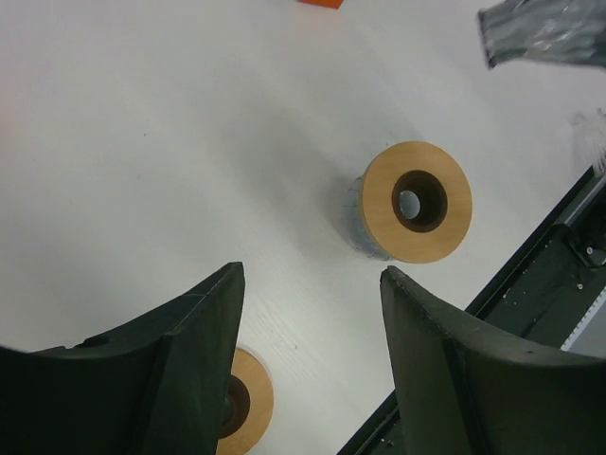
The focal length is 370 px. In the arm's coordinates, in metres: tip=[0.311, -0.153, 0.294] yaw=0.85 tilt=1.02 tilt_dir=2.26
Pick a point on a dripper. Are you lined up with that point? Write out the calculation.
Dripper: pixel (544, 30)
Spot straight below the gripper: (253, 275)
Gap right in the picture: about 0.123 m
Gap up in the picture: about 0.123 m
Picture right, in the arm's axes = (cos(yaw), sin(yaw)) = (cos(0.85), sin(0.85)) = (0.660, 0.751)
Picture up, in the arm's axes = (-sin(yaw), cos(yaw)) = (-0.751, 0.660)
Move = gap right * picture right + gap up * picture up = 0.123 * (0.660, 0.751) + 0.123 * (-0.751, 0.660) = (-0.011, 0.174) m
Target = tip + move = (0.311, -0.153) + (-0.011, 0.174) = (0.300, 0.021) m
Length of the move = sqrt((-0.011)^2 + 0.174^2) = 0.174 m
Lined up (within 0.02 m)? 0.174 >= 0.02, so no
